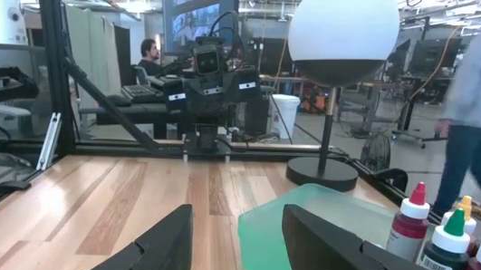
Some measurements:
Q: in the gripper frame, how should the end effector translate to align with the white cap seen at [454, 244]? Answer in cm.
21.9 centimeters to the right, 11.0 centimeters down

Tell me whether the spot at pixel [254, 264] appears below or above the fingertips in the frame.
below

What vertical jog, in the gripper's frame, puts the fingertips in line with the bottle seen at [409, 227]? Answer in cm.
13.2 centimeters down

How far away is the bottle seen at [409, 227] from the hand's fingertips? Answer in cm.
32.5 centimeters

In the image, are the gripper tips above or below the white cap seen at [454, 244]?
above

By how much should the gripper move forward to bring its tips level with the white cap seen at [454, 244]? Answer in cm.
13.5 centimeters

